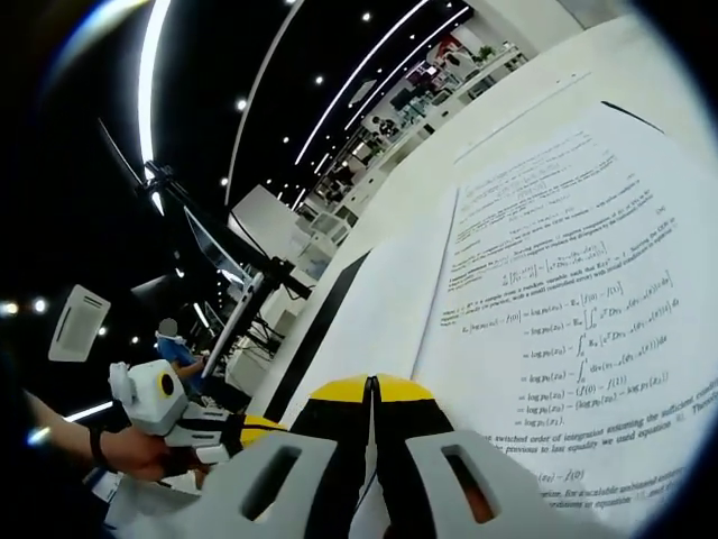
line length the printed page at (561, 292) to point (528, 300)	16 mm
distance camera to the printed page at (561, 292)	72 mm
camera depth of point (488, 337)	93 mm
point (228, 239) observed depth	527 mm
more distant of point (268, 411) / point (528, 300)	Point (268, 411)
